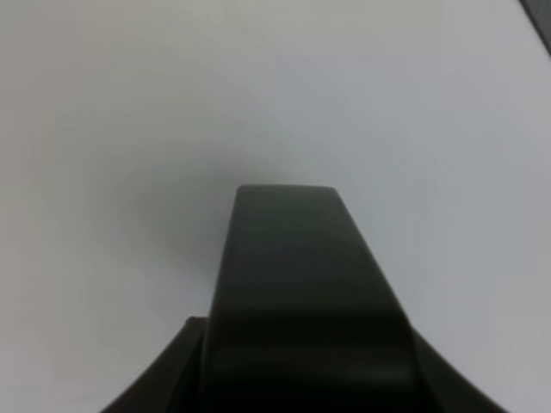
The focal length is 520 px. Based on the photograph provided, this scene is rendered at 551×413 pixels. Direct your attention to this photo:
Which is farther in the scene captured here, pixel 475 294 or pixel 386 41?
pixel 475 294

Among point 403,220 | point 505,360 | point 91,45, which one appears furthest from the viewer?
point 505,360

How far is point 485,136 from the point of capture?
0.694ft

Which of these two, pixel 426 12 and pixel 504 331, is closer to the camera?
pixel 426 12

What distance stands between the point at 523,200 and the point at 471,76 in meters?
0.059

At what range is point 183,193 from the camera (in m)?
0.209

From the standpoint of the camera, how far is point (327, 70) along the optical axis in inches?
7.80

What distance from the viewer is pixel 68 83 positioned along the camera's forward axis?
19.1 centimetres

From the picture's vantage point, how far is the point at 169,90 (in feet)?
0.641

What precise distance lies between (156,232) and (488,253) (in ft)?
0.466

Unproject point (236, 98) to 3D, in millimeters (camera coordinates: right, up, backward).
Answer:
(-15, 40, -198)

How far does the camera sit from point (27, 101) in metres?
0.192

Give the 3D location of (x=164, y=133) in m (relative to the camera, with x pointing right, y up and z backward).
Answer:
(-0.042, 0.027, -0.200)

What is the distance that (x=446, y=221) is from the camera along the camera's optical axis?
0.222m

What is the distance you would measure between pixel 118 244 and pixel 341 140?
9.9cm

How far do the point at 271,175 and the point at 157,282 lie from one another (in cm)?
6.6

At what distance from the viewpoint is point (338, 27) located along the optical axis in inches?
7.64

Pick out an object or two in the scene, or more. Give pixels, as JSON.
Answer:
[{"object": "black bottle", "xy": [288, 275]}]
